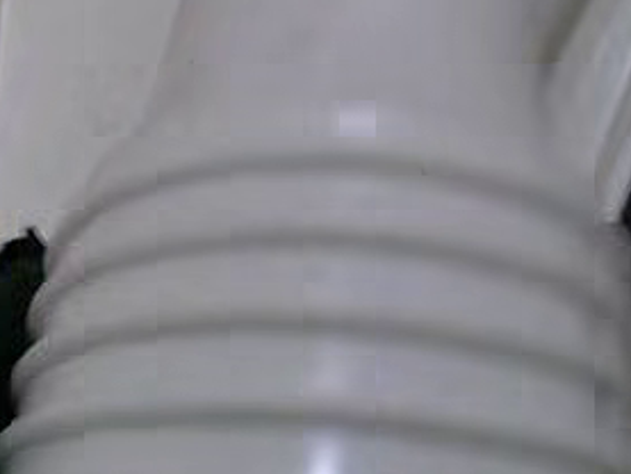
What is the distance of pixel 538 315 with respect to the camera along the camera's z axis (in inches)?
2.60

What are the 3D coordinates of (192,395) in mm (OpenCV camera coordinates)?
(-8, 10, 61)

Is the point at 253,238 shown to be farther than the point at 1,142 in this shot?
No

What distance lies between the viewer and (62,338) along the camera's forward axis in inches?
2.71

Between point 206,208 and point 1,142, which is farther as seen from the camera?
point 1,142

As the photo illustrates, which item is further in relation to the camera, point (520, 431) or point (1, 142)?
point (1, 142)

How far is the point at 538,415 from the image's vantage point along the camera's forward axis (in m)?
0.064

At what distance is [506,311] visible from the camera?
0.065m

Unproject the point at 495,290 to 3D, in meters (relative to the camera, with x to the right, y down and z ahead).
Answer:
(0.012, 0.004, 0.065)

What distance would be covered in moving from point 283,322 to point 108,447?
0.016m

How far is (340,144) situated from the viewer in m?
0.066

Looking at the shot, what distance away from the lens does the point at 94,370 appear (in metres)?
0.067

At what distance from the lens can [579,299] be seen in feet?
0.225

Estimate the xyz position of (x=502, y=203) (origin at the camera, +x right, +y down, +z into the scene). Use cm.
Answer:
(1.3, -0.2, 6.8)

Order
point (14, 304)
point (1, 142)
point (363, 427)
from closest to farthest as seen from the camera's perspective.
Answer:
point (363, 427)
point (14, 304)
point (1, 142)

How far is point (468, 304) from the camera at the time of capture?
0.208 feet

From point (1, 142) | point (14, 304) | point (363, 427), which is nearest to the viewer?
point (363, 427)

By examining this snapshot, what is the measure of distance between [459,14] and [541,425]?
0.115 feet

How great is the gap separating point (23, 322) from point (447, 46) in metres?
0.045

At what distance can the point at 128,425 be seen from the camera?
6.4 cm
